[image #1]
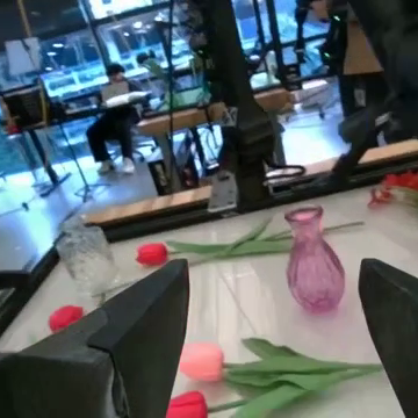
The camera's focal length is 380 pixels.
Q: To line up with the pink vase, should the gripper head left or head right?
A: right
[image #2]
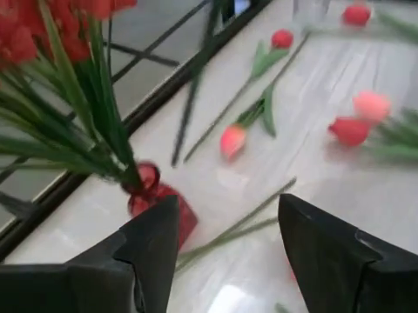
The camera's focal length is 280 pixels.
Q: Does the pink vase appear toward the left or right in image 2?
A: left
